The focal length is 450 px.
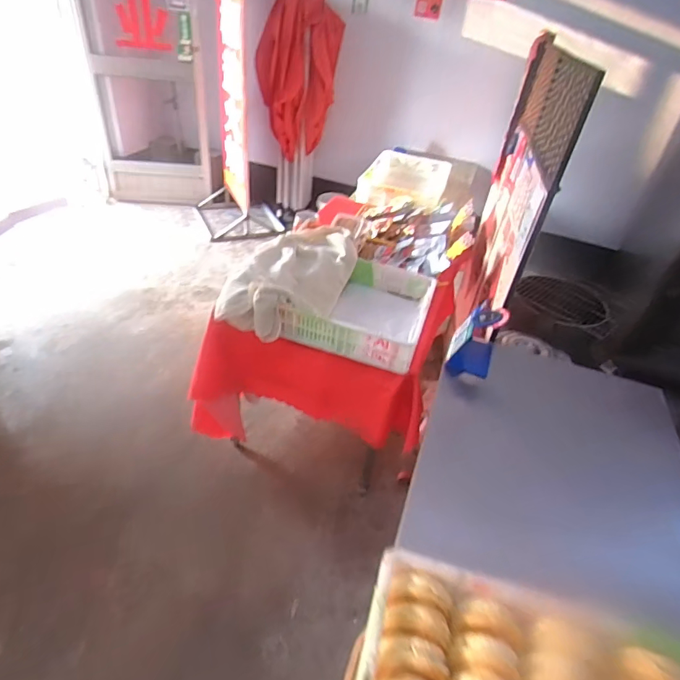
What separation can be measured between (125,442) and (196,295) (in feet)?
3.624

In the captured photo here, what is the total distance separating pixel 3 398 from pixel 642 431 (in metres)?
2.210

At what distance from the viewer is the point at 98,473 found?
6.068 ft

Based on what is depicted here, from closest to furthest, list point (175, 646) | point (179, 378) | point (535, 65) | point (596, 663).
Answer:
point (596, 663) < point (175, 646) < point (535, 65) < point (179, 378)

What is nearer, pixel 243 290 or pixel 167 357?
pixel 243 290

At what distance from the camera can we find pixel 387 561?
686mm

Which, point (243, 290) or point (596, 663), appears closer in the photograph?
point (596, 663)

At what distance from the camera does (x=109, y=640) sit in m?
1.352

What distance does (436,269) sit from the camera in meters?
1.649

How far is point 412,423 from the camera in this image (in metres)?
1.475

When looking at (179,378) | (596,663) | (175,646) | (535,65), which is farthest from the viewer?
(179,378)

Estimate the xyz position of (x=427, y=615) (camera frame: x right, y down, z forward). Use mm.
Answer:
(124, 391, 643)

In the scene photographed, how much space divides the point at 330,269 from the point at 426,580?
1.166m

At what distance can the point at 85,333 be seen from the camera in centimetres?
214.0

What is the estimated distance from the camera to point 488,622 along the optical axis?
0.654 metres

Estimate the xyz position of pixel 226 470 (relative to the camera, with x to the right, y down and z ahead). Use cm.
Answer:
(-47.3, 54.3, 188.9)

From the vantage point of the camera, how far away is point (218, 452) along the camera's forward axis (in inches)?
76.40

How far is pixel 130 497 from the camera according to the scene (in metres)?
1.809

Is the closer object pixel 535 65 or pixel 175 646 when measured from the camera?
pixel 175 646

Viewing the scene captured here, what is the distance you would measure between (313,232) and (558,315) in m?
1.342

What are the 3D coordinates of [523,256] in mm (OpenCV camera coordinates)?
(500, -226, 1230)

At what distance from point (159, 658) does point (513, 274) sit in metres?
1.523

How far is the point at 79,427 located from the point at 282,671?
1.268m
